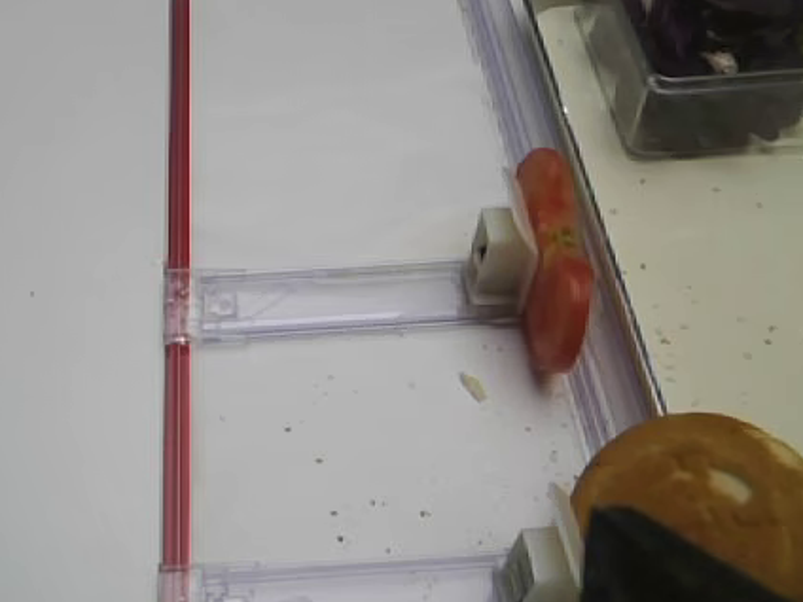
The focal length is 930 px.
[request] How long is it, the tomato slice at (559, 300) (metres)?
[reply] 0.045 m
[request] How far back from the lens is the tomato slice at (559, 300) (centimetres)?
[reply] 35.1 cm
